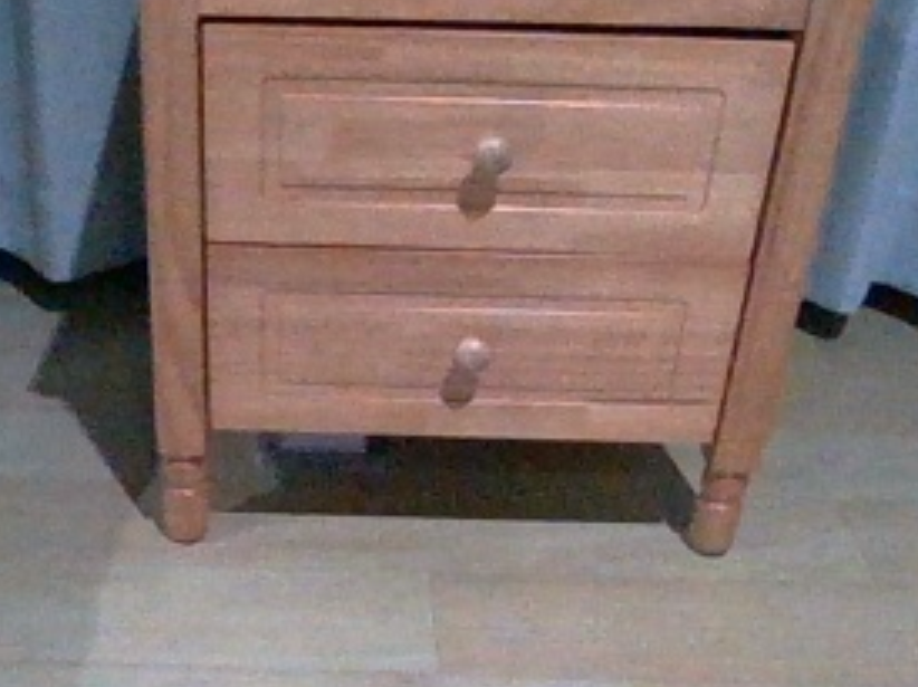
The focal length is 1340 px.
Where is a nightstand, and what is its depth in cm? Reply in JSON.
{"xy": [494, 75], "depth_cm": 80.7}
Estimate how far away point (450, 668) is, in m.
0.925
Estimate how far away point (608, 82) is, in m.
0.810
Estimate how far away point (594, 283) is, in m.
0.873
